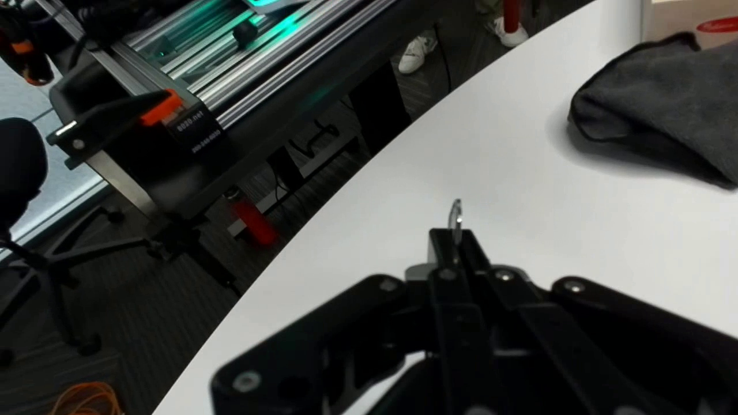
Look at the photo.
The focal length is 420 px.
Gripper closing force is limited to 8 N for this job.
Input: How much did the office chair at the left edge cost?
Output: The photo can't show what the chair cost.
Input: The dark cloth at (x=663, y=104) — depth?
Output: 32.9 cm
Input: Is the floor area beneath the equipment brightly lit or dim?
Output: Dim
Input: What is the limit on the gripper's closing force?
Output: The closing force is limited to 8 N.
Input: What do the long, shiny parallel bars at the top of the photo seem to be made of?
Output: Metal, probably aluminium
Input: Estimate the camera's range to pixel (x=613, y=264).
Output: 30.7 cm
